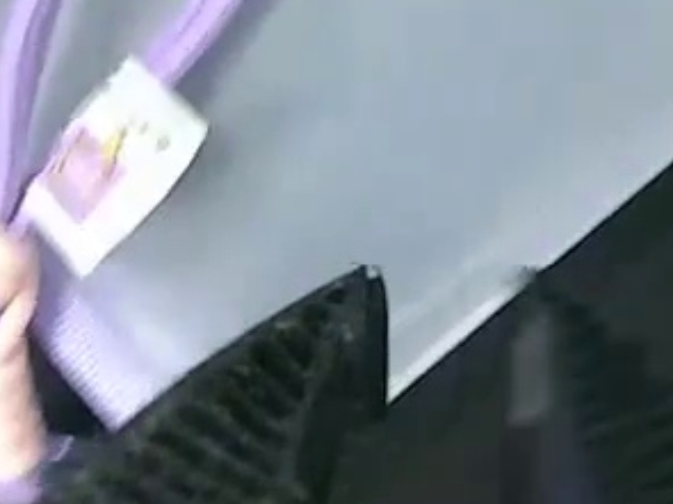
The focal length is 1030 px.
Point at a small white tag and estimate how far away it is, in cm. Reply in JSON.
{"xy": [135, 133], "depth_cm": 19.1}
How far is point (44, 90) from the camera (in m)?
0.199
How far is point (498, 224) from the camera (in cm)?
21.0
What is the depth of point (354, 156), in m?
0.206
